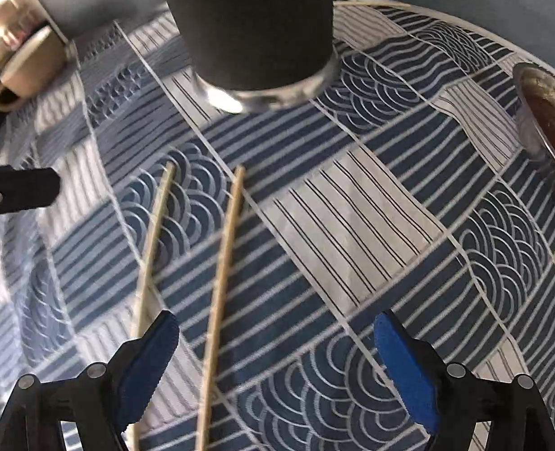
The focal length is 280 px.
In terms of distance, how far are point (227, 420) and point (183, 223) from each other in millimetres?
112

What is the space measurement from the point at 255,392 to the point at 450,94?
0.793ft

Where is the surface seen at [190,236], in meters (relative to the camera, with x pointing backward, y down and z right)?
(-0.151, 0.006, -0.049)

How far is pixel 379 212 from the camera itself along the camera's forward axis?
144 millimetres

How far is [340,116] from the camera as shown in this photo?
16.8 cm

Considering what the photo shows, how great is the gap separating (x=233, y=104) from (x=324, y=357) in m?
0.165

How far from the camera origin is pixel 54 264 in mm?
155

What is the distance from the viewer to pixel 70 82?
23.4 centimetres

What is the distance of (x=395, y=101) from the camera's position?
0.557 ft

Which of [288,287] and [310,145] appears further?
[310,145]

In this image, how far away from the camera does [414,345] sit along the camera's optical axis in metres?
0.080

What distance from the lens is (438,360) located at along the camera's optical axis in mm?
72

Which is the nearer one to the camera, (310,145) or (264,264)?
(264,264)

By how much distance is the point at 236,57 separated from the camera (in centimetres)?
14.3

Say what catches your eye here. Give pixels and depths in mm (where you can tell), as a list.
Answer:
- black tumbler (256, 16): 115 mm
- metal bowl (550, 136)
- patterned tablecloth (364, 219): 144 mm

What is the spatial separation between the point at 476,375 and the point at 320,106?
0.192 metres

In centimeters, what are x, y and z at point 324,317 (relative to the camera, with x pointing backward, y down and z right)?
(-12.9, 4.5, 2.3)

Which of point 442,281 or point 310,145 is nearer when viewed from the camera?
point 442,281
